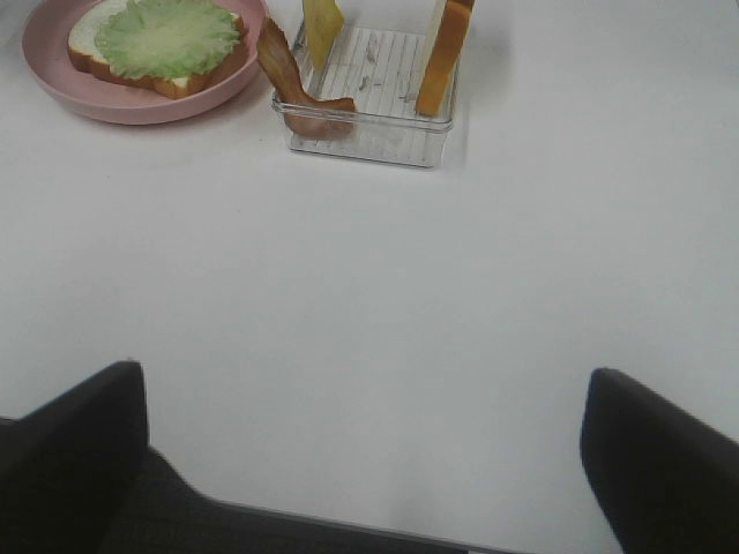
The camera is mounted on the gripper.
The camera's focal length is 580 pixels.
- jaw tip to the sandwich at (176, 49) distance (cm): 44
